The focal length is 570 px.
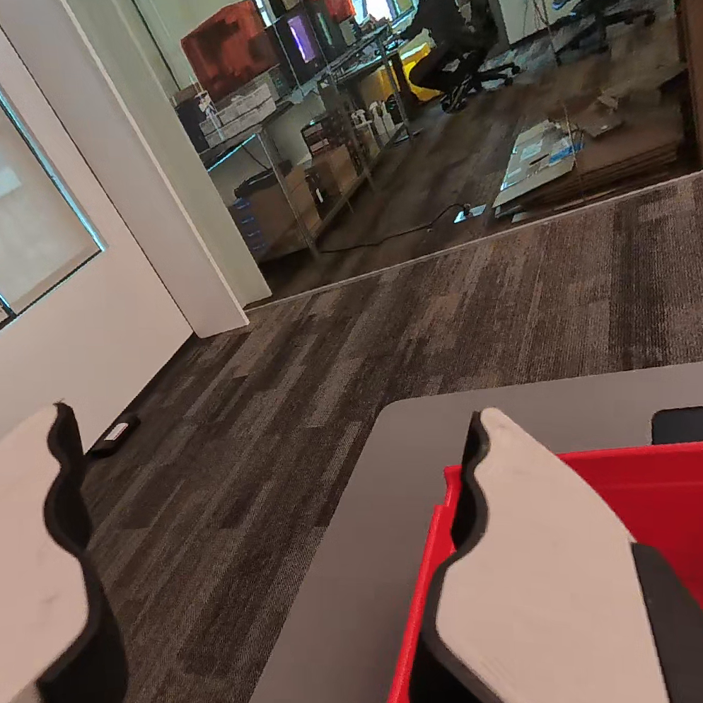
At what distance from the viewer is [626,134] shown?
111.84 inches

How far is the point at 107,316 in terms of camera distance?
3.022 m

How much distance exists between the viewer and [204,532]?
1836 mm

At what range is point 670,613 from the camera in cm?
7.6

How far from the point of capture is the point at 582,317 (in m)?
2.046

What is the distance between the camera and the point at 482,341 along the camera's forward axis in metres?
2.170

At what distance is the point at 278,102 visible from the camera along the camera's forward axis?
3.570 metres

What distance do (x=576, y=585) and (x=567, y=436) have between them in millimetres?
485

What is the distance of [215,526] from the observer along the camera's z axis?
1.834m

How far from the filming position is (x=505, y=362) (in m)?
1.994

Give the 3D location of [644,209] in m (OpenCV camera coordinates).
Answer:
(1.101, -0.505, 2.512)

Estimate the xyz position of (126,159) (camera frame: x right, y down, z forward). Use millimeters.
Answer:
(-1193, -962, 3020)

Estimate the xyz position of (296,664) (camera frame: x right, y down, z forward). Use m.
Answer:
(-0.045, 0.253, 0.421)
